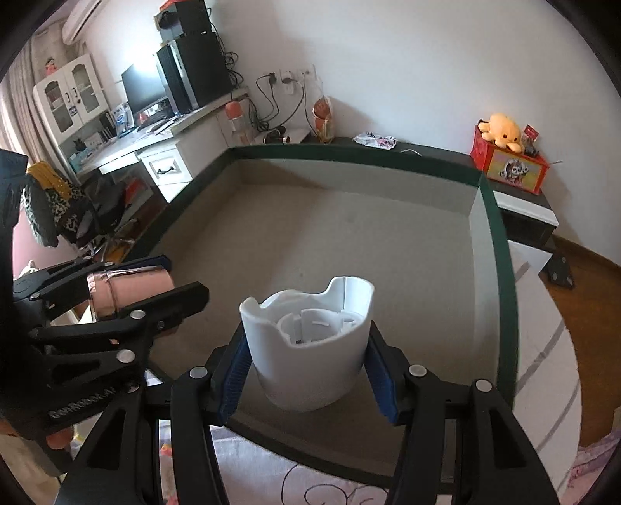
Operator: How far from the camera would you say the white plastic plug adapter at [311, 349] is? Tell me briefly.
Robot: Depth: 2.9 inches.
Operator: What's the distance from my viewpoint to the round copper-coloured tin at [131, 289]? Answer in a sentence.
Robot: Its depth is about 4.4 inches.
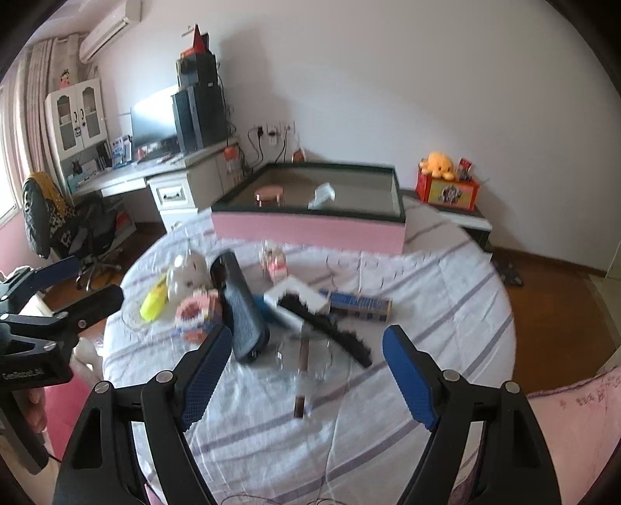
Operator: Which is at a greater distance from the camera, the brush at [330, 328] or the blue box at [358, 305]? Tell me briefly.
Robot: Probably the blue box.
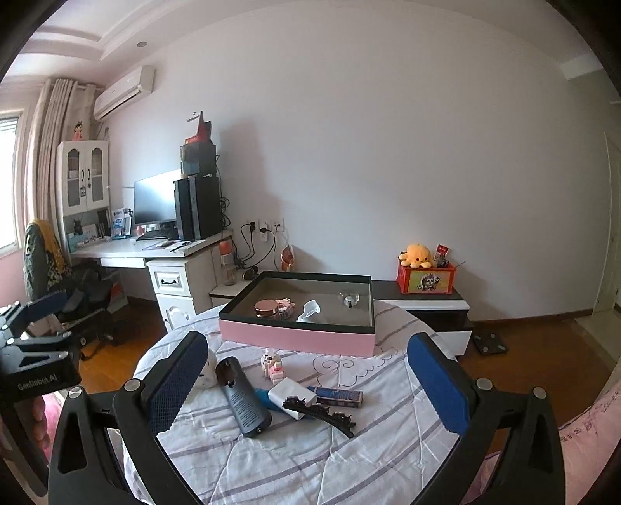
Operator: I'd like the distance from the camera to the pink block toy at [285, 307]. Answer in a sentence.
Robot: It's about 19.0 inches away.
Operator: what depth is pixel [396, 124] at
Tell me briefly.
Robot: About 46.7 inches from the camera.
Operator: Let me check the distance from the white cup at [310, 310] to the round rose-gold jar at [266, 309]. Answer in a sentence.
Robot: It comes to 3.3 inches.
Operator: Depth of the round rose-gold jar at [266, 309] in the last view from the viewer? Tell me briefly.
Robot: Somewhere near 17.1 inches.
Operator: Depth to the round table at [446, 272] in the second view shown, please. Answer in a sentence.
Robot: I'd say 10.4 inches.
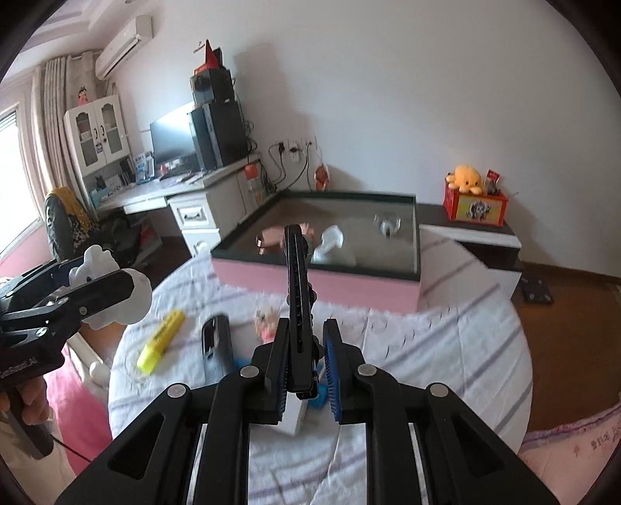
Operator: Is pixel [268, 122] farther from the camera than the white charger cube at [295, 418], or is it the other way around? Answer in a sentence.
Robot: The more distant is pixel [268, 122].
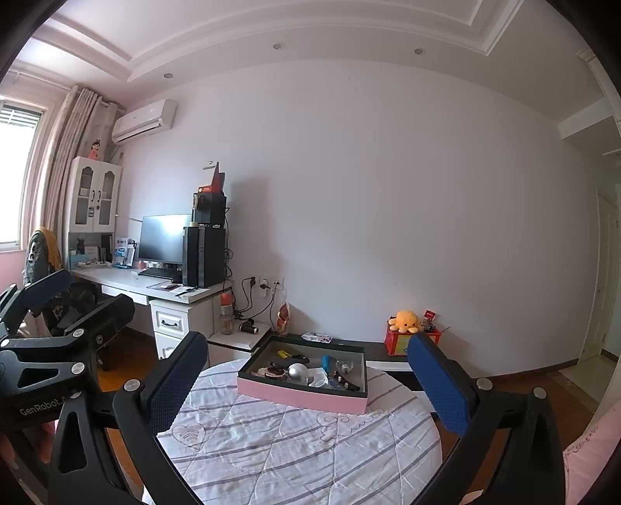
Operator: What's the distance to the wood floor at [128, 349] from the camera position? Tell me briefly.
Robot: 64.3 inches, roughly.
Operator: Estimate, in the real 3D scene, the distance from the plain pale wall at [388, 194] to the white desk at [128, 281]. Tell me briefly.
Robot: Estimated: 72.8 inches.
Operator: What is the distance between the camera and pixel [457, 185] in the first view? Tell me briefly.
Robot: Roughly 7.0 inches.
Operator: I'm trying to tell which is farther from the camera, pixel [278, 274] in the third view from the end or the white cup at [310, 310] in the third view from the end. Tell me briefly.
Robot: Farther: pixel [278, 274] in the third view from the end
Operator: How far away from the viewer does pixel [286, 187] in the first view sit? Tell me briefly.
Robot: Somewhere near 10.3 inches.
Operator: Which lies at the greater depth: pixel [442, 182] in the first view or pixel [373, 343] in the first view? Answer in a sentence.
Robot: The farther one is pixel [442, 182] in the first view.
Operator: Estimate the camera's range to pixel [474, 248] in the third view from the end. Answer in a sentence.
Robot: I'd say 51.4 inches.
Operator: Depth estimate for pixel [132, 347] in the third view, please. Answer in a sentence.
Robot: Pixel [132, 347] in the third view sits about 54.5 inches away.
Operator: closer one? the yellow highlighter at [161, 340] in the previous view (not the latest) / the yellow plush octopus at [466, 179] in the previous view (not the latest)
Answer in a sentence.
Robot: It's the yellow highlighter.
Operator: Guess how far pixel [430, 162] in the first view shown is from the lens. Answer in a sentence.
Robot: I'd say 7.1 inches.
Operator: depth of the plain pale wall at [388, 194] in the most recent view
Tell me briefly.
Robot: Close to 57.2 inches.
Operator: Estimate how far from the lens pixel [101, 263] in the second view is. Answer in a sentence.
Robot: Pixel [101, 263] in the second view sits about 56.2 inches away.
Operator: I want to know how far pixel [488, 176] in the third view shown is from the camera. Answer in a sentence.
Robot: It's about 45.3 inches away.
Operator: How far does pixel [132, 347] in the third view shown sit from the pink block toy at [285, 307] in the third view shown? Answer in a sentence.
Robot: I get 64.6 inches.
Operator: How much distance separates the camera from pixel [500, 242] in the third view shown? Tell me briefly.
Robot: 49.2 inches, roughly.
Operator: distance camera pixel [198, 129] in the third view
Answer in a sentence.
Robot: The camera is 45.2 inches from pixel [198, 129] in the third view.
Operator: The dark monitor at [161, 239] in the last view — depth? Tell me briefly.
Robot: Approximately 61.0 inches.
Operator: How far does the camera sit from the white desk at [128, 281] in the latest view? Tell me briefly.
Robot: About 51.8 inches from the camera.
